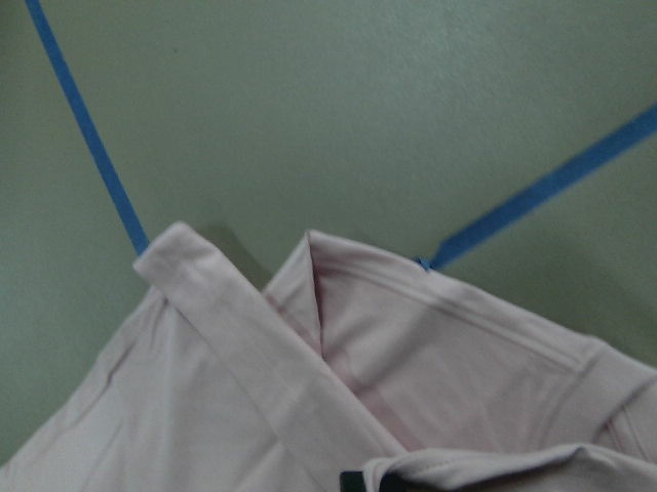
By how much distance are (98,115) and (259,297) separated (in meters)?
0.17

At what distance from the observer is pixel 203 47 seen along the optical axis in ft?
0.93

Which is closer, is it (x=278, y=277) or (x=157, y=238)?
(x=278, y=277)

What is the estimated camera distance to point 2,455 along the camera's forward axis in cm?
28.0

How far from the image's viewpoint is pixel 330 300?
231mm

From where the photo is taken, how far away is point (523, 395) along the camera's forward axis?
0.20 metres

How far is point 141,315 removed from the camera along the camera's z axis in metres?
0.26

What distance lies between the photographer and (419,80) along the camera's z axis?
0.24 meters

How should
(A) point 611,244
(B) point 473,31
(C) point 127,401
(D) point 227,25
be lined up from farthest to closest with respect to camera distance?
1. (D) point 227,25
2. (C) point 127,401
3. (B) point 473,31
4. (A) point 611,244

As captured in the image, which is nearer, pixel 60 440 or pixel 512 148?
pixel 512 148

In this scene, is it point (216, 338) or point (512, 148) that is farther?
point (216, 338)

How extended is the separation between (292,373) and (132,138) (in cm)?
17.5

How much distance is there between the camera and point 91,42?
311 millimetres

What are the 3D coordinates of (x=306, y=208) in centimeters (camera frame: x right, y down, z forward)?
(-1.2, -1.9, 24.5)

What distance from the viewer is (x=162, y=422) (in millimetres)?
244

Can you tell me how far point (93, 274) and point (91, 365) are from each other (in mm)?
53

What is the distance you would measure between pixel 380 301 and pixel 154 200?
0.482 ft

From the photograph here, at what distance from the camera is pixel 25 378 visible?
28.5 cm

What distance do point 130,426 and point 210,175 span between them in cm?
14.2

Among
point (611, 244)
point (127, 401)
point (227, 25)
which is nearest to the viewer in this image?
point (611, 244)

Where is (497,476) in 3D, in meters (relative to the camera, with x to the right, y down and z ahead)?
(0.063, 0.088, 0.179)

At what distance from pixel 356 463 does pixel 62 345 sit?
0.19m

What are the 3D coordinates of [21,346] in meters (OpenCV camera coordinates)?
(-0.189, 0.063, 0.290)
